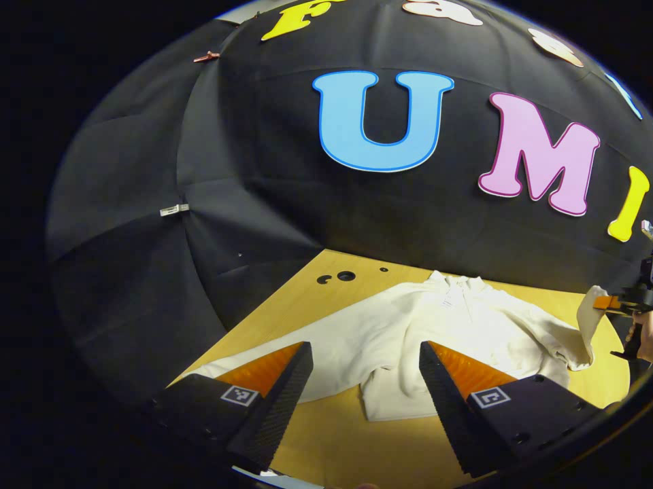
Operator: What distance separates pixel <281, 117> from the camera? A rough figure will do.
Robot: Roughly 0.52 meters from the viewpoint.
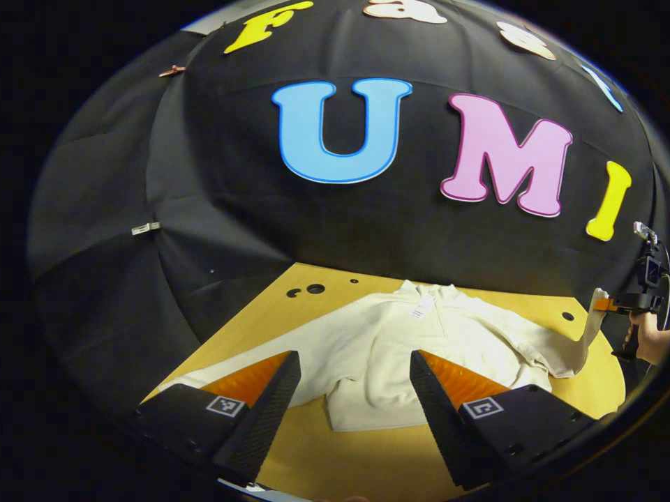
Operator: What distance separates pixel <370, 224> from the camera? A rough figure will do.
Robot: Roughly 0.58 meters from the viewpoint.
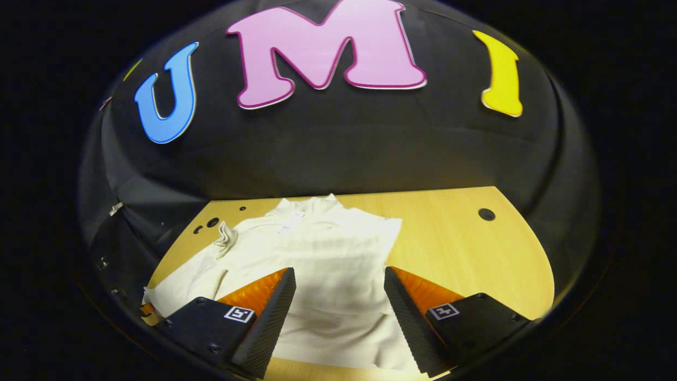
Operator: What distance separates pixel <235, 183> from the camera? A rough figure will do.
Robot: Roughly 0.47 meters from the viewpoint.
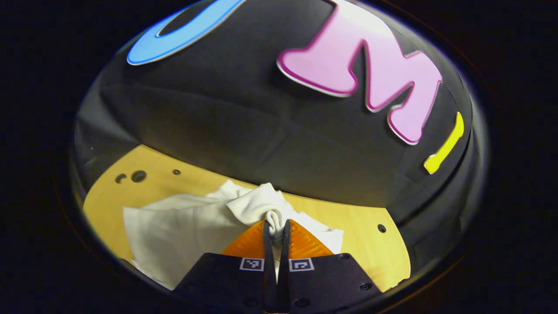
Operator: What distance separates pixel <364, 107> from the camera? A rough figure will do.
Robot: Roughly 0.17 meters from the viewpoint.
